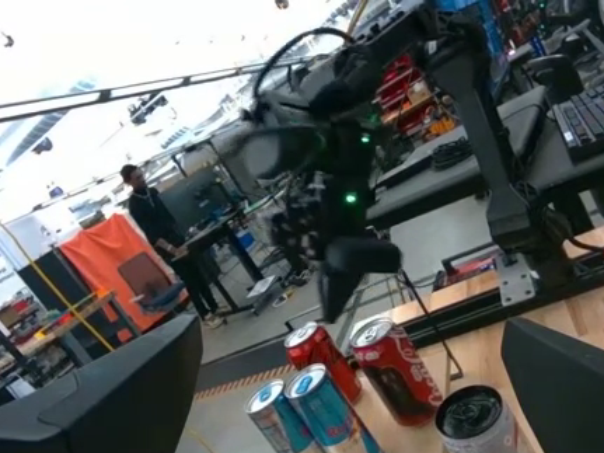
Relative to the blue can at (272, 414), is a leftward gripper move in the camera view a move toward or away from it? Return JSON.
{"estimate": "toward"}

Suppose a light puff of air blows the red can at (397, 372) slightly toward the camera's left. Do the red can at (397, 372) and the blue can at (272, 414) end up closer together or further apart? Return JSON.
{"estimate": "closer together"}

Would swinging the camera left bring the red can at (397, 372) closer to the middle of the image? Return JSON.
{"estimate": "no"}

